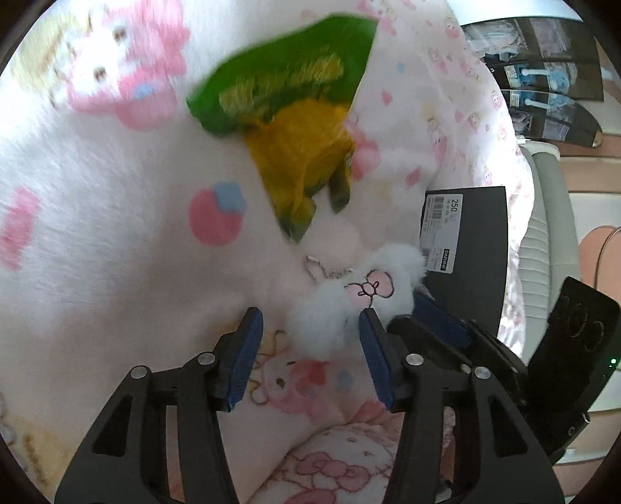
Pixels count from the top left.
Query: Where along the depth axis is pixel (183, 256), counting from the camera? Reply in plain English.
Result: 8.8 cm.
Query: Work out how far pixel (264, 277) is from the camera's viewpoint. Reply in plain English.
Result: I'd say 11.7 cm.
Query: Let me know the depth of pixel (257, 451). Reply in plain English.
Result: Pixel (257, 451) sits about 10.7 cm away.
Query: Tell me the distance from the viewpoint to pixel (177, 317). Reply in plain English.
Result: Looks like 8.6 cm.
